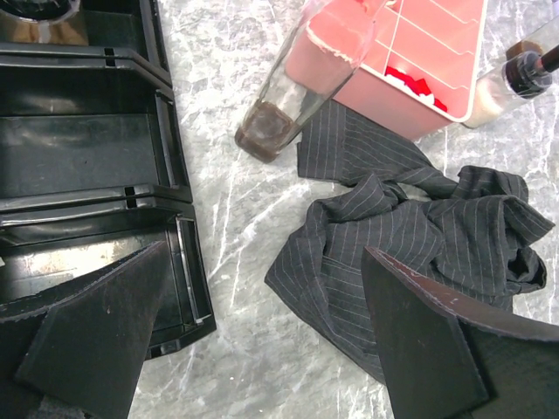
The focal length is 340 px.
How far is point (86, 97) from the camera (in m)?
0.31
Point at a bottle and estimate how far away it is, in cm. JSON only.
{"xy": [327, 45], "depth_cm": 22.2}
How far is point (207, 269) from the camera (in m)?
0.35
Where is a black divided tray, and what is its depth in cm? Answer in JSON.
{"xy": [51, 244], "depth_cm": 30.3}
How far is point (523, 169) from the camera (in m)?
0.55
